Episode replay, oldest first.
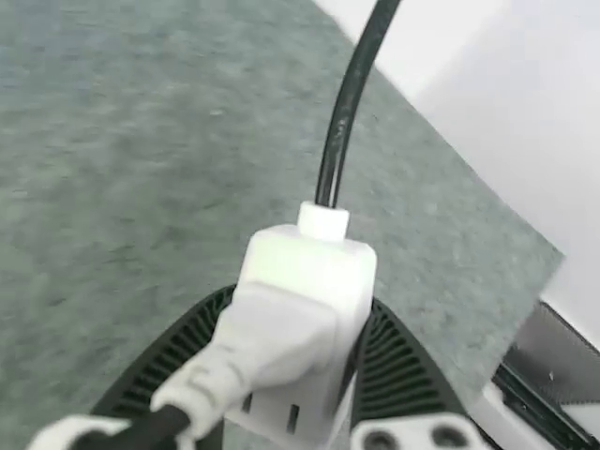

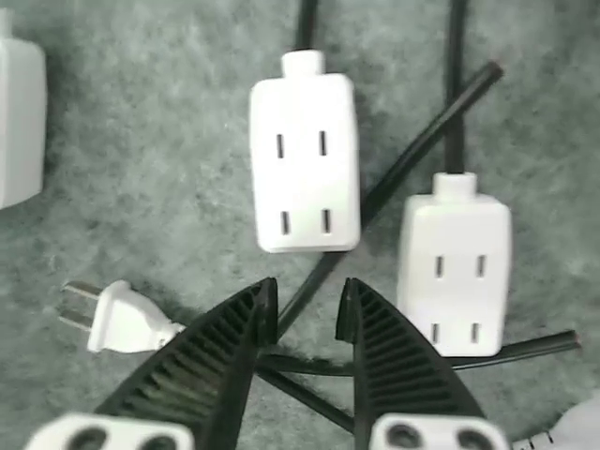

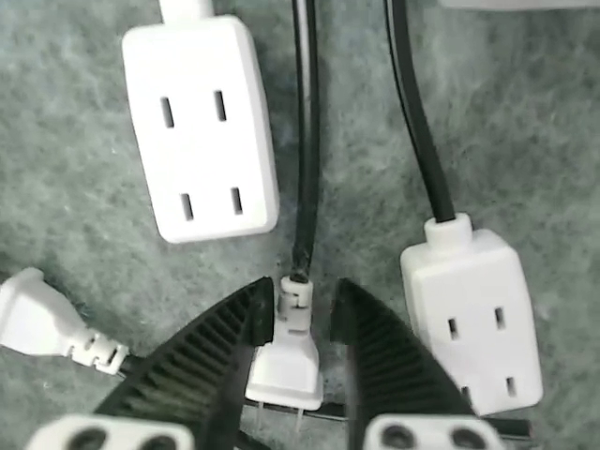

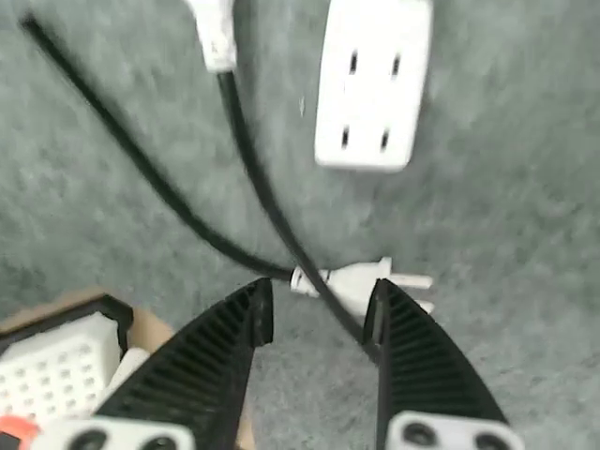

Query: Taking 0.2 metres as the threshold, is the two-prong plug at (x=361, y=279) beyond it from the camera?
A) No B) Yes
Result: A)
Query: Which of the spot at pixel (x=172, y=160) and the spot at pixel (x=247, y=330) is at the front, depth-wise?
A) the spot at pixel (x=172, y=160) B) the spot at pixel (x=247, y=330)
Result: B)
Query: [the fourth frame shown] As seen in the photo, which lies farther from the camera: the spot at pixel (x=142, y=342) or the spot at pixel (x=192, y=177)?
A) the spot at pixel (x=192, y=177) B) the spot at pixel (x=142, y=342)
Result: B)
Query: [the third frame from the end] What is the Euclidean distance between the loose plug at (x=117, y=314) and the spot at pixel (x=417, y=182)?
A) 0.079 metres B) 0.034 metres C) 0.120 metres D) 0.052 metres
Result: C)
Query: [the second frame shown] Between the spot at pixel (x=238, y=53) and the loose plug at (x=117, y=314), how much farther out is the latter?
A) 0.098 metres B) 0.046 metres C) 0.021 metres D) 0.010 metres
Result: C)
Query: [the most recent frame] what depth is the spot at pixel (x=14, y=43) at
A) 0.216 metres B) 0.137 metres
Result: B)
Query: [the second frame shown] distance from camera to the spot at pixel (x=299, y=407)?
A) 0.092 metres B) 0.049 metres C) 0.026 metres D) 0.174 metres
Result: D)
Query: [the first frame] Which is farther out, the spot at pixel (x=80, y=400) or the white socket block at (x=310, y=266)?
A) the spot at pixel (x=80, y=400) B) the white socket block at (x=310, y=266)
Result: A)
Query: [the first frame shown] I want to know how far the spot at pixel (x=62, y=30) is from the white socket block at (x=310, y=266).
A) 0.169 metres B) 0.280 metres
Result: B)
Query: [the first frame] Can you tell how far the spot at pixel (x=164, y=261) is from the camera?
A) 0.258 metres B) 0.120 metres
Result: A)
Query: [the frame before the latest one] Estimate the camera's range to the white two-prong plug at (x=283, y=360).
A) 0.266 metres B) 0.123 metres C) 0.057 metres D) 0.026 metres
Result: B)
